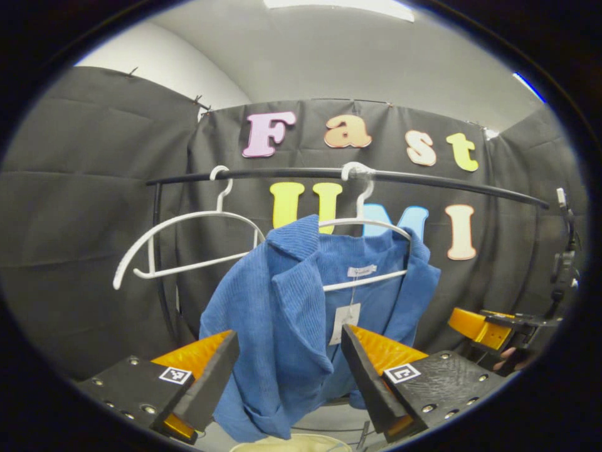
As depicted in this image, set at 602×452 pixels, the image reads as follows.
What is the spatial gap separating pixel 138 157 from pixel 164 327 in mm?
969

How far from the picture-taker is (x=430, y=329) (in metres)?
0.757

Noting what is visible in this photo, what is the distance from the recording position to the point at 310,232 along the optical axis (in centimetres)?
23.3

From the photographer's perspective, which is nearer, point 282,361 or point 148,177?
point 282,361

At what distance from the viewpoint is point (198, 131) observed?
3.219 feet

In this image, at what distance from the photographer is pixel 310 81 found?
6.391ft

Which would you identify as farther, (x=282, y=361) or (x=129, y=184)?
(x=129, y=184)

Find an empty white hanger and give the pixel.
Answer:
(182, 245)

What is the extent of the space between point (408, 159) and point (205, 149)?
109.2 centimetres

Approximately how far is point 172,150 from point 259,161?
0.508m

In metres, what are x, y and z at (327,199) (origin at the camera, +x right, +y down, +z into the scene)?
(0.125, -0.140, 0.917)

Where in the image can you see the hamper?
(289, 444)

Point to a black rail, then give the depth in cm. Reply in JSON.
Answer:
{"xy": [427, 178], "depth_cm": 26.7}

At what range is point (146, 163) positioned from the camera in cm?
72.3

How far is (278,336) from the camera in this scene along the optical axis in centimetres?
20.6

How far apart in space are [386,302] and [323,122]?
103.1 cm

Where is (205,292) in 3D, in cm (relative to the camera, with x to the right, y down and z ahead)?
(-47.3, 37.9, 86.6)

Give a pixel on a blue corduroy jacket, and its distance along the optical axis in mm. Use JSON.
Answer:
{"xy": [289, 313], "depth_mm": 175}

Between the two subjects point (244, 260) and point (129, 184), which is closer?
point (244, 260)

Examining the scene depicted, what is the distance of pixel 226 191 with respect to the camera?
0.370 metres

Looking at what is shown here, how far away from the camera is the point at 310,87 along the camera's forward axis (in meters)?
2.072
